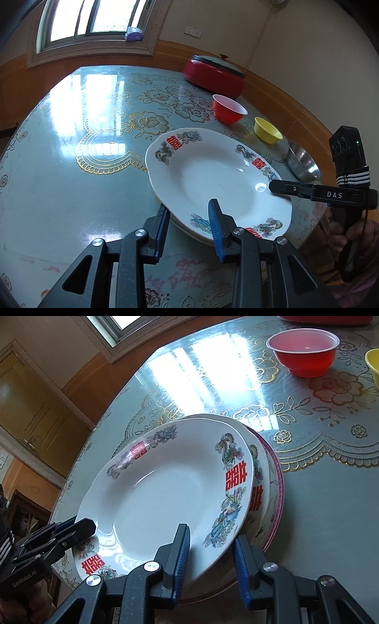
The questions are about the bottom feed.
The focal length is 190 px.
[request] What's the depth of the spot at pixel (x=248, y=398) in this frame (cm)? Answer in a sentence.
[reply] The spot at pixel (x=248, y=398) has a depth from the camera of 27.0 centimeters.
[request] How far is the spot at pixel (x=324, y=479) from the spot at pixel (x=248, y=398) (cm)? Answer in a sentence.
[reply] Taking depth into account, the spot at pixel (x=324, y=479) and the spot at pixel (x=248, y=398) are 17.2 centimeters apart.
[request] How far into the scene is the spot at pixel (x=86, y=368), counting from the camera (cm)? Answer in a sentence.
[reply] The distance from the camera to the spot at pixel (x=86, y=368) is 171.8 centimeters.
